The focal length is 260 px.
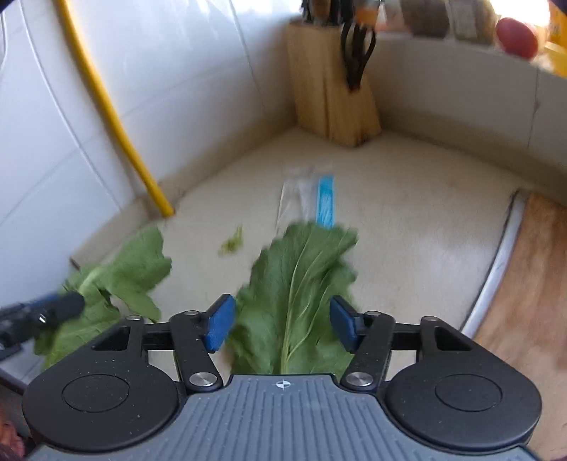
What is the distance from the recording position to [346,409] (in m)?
0.049

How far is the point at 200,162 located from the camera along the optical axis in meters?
0.433

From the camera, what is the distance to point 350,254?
0.857ft

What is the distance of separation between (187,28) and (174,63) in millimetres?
67

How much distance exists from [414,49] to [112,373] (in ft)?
1.548

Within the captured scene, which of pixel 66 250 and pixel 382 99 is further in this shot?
pixel 382 99

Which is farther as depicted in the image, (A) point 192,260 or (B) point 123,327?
(A) point 192,260

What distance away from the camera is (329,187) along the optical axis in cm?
33.9

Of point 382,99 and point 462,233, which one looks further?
point 382,99

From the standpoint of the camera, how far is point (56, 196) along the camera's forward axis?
0.298 m

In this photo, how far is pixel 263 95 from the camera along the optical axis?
46.0cm

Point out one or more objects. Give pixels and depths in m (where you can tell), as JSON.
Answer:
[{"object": "yellow pipe", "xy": [156, 199], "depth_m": 0.380}, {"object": "small green scrap", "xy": [232, 243], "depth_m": 0.318}, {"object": "flat leaf", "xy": [298, 294]}]

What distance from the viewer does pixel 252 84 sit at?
435 millimetres

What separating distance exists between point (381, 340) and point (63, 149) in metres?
0.440

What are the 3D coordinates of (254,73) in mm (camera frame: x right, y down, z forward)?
(-51, -314, 425)

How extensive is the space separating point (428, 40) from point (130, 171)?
50.0cm

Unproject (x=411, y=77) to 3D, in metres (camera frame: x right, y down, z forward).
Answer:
(0.203, -0.261, 0.330)

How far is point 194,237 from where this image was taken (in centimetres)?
34.6
